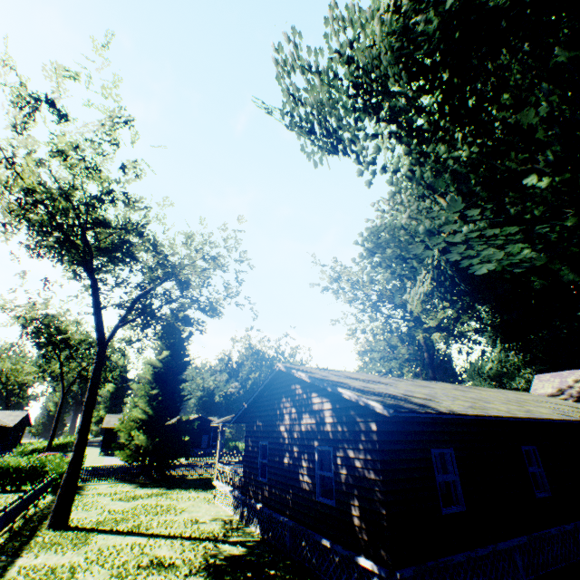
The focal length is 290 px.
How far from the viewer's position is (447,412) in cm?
771

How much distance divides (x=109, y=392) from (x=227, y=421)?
3170 inches

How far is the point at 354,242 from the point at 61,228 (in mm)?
16165

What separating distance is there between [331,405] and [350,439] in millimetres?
1361

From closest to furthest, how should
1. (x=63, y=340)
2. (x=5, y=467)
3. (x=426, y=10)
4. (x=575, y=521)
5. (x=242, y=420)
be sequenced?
(x=426, y=10) → (x=575, y=521) → (x=242, y=420) → (x=5, y=467) → (x=63, y=340)

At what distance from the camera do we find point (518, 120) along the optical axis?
852 centimetres

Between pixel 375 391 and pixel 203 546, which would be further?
pixel 203 546

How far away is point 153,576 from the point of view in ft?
28.9

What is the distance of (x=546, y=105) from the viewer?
5973 mm

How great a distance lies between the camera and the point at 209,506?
673 inches

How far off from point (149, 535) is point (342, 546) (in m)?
9.07

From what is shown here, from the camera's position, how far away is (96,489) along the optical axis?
2152 centimetres

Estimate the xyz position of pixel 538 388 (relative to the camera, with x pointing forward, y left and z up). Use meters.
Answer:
(38.38, -32.92, -13.01)

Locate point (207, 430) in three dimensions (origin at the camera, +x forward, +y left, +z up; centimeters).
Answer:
(5856, 1675, -2846)

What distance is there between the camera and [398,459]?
800cm

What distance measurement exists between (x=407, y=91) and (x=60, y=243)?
21.0 metres

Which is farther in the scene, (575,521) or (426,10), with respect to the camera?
(575,521)

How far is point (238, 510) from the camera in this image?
1617 cm

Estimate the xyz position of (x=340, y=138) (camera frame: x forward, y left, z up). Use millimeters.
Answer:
(10789, -1871, 5647)

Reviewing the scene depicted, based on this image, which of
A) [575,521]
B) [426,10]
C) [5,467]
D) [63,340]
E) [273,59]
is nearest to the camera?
[426,10]

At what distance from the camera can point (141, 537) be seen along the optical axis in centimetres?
1198

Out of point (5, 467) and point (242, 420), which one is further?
point (5, 467)

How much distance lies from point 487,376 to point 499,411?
74.3m
